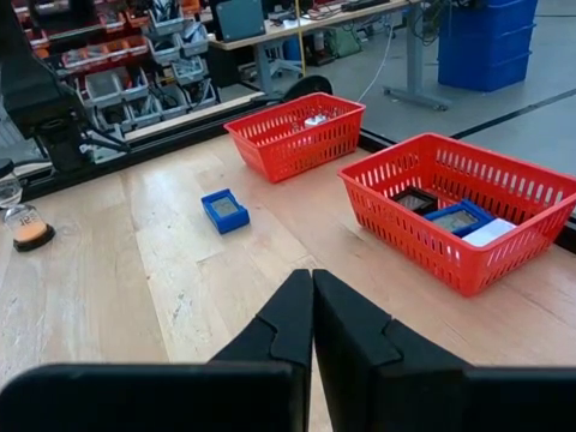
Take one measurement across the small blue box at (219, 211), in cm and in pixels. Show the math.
Actual size ≈ 3.6 cm
Edge pixels: (208, 217), (239, 204)
Size in pixels = √((239 - 208)² + (217 - 204)²) = 34 px
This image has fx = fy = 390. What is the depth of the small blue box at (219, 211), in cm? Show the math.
Distance from the camera = focal length × actual size / size in pixels = 390 × 3.6 / 34 = 41.3 cm
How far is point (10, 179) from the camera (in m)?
0.422
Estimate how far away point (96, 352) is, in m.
0.299
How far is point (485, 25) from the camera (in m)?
2.547
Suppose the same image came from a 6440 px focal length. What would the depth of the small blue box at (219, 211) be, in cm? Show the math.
Distance from the camera = focal length × actual size / size in pixels = 6440 × 3.6 / 34 = 681.9 cm
